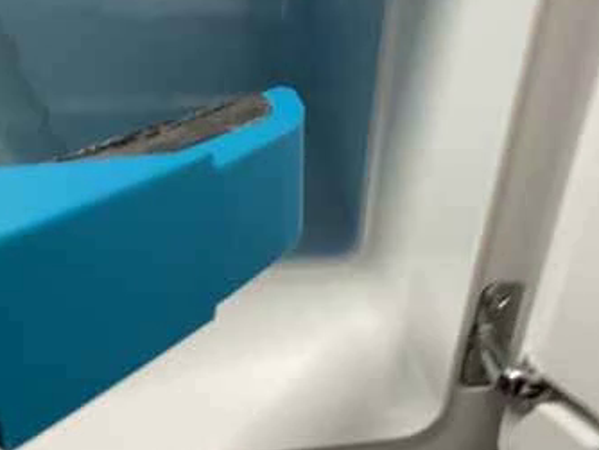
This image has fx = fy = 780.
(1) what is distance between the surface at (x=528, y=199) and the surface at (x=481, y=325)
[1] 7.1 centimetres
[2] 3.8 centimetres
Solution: [2]
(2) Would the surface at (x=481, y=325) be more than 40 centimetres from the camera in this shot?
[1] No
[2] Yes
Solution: [1]
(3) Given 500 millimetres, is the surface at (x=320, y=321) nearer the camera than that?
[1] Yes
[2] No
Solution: [1]
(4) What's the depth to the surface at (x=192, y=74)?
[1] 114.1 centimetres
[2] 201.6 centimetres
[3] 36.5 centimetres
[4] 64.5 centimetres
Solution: [3]
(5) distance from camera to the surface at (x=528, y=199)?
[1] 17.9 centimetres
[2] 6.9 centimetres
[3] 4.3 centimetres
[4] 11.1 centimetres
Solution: [1]
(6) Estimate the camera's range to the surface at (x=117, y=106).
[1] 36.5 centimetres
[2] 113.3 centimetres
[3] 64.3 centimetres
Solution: [1]
